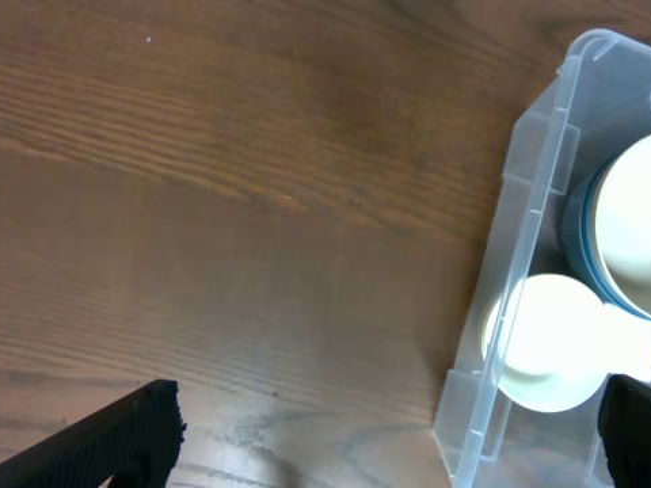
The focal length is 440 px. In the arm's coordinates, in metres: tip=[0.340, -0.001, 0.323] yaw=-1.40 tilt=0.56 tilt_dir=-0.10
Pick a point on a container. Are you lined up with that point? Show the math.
Container: at (627, 92)
Spot straight below the gripper: (321, 307)
Offset right in the picture ≈ 0.261 m
Offset up in the picture ≈ 0.193 m
Picture right, in the arm's axes = (cos(yaw), sin(yaw)) = (cos(-1.40), sin(-1.40)) = (0.170, -0.985)
Picture up, in the arm's axes = (-sin(yaw), cos(yaw)) = (0.985, 0.170)
Move = offset right × picture right + offset up × picture up = 0.261 × (0.170, -0.985) + 0.193 × (0.985, 0.170) = (0.234, -0.224) m
Target = tip + move = (0.340, -0.001) + (0.234, -0.224) = (0.574, -0.225) m
Distance to move = √(0.234² + (-0.224)²) = 0.324 m
Lined up (within 0.02 m)? 0.324 ≥ 0.02, so no
